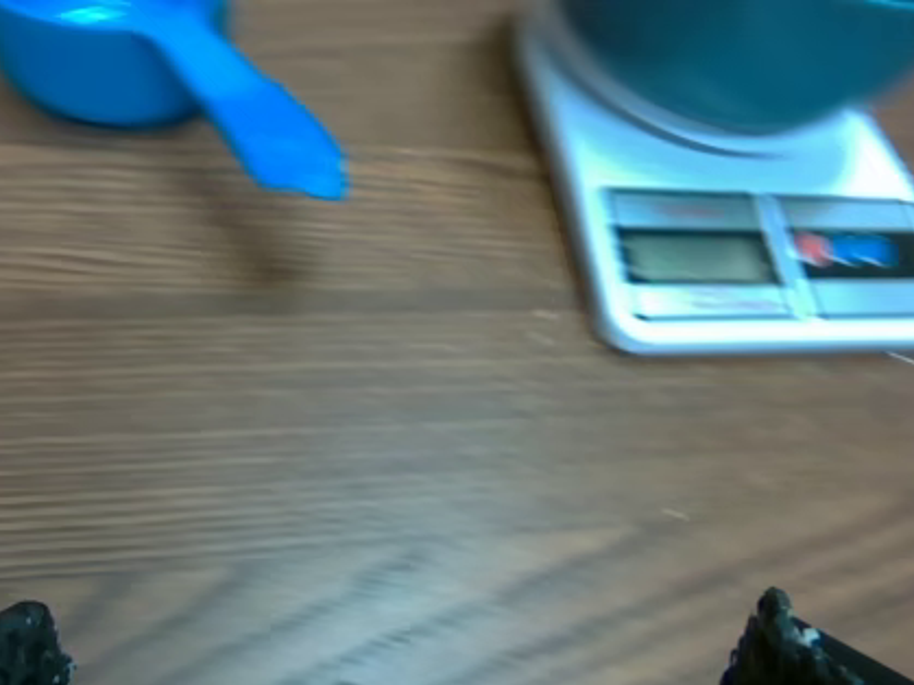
the small blue plastic scoop approach depth from the gripper tips - 5.8 inches
left or right from the fingertips to the round deep blue plastic bowl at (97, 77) - Left
Aim at the round deep blue plastic bowl image vertical direction - Up
approach-axis distance from fingertips to the scale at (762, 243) - 7.6 inches
Up/down (gripper camera) from the gripper axis to the small blue plastic scoop - Up
lateral gap from the jaws to the small blue plastic scoop - Left by 1.5 inches
